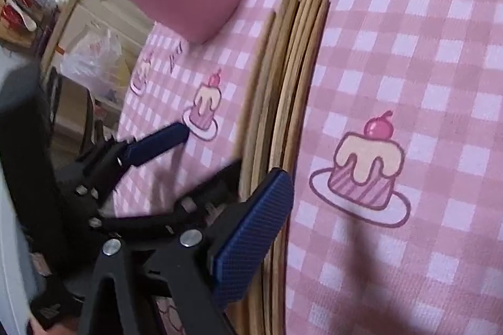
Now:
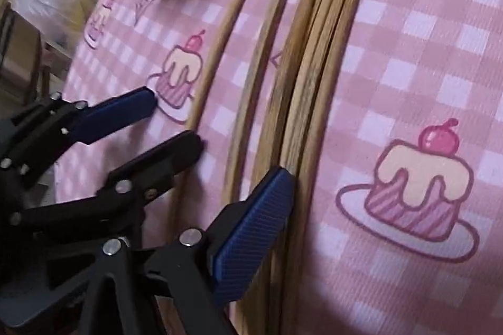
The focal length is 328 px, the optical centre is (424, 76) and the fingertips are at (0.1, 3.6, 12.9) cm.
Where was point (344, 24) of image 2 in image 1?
[312, 49]
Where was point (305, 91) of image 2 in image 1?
[285, 104]
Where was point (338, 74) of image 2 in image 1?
[309, 88]
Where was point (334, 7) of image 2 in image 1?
[304, 37]
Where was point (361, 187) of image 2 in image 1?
[325, 171]
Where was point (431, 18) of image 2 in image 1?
[374, 33]
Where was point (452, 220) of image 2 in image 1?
[389, 192]
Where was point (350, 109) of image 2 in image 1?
[317, 113]
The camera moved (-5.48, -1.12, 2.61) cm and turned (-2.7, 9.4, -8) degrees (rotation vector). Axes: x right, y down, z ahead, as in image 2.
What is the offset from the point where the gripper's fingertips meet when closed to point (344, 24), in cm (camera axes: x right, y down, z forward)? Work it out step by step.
In image 1: (312, 49)
Lens distortion: small
Corrected for the turn = (312, 49) rotated by (2.7, -9.4, 8) degrees = (253, 10)
Disparity in x = 253 - 344 = -91 px
Pixels from centre = 253 - 424 = -171 px
Depth = (focal length × move right - pixels from centre × move ahead) / disparity = (328 × (-5.48) - (-171) × 2.61) / (-91) = (-1797.44 - (-446.31)) / (-91) = -1351.13 / (-91) = 14.8 cm
Right of the camera = (x - centre x) × depth / focal length = (344 - 424) × 14.8 / 328 = -3.6 cm
Down from the camera = (y - centre y) × depth / focal length = (24 - 76) × 14.8 / 328 = -2.3 cm
From the fingertips = (right, down, depth) - fingertips = (-3.6, -2.3, 14.8) - (0.1, 3.6, 12.9) = (-3.7, -5.9, 1.9) cm
Would the fingertips close on that exact spot? no
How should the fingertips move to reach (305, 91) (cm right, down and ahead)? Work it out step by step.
In image 1: (285, 104)
Lens distortion: too large to triangulate
Estimated depth ≈ 13.1 cm
Right of the camera ≈ -5.0 cm
Down from the camera ≈ 0.6 cm
From the fingertips = (right, down, depth) - fingertips = (-5.0, 0.6, 13.1) - (0.1, 3.6, 12.9) = (-5.1, -3.0, 0.2) cm
Would the fingertips close on that exact spot? no
